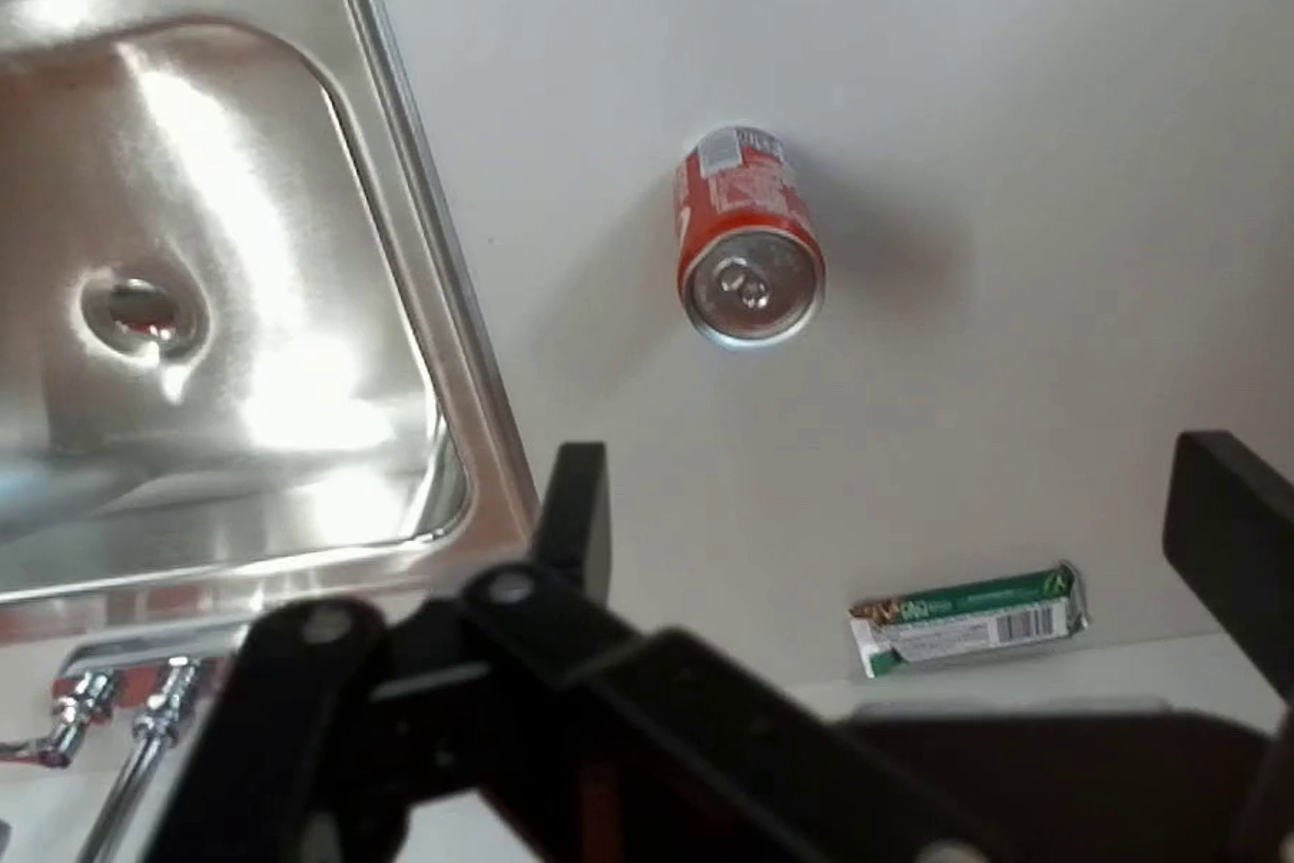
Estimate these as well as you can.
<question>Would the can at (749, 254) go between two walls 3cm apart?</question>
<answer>nope</answer>
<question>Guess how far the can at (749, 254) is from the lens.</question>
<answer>The can at (749, 254) sits about 39cm away.</answer>
